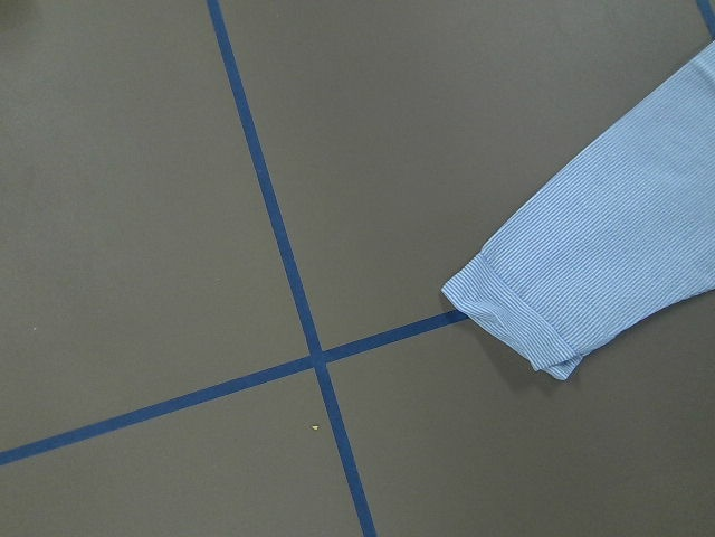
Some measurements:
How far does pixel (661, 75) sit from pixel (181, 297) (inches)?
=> 17.4 inches
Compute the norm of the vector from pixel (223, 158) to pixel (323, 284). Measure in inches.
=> 5.4 inches
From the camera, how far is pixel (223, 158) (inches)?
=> 17.4 inches
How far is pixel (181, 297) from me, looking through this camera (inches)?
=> 16.9 inches
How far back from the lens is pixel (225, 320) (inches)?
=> 16.7 inches
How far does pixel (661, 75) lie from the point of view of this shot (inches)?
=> 17.1 inches
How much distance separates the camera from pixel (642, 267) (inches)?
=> 16.3 inches
